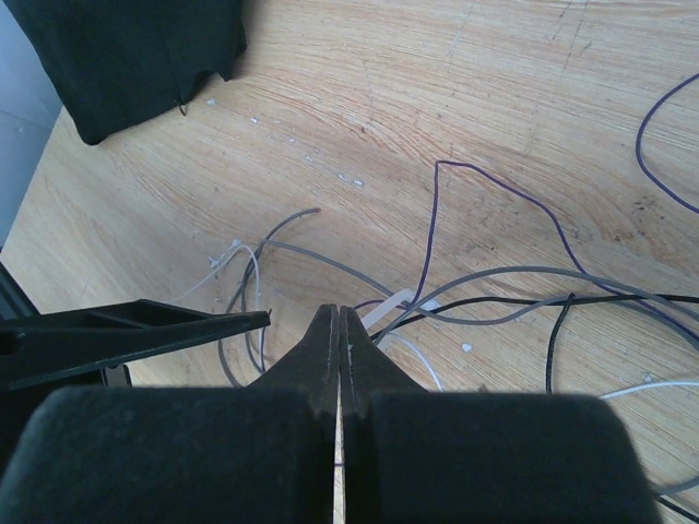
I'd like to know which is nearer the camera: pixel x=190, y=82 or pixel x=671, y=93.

pixel x=671, y=93

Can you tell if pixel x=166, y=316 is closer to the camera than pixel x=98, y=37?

Yes.

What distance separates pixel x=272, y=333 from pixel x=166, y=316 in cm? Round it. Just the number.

16

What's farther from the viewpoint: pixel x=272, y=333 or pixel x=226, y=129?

pixel x=226, y=129

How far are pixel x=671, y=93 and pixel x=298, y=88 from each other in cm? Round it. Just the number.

26

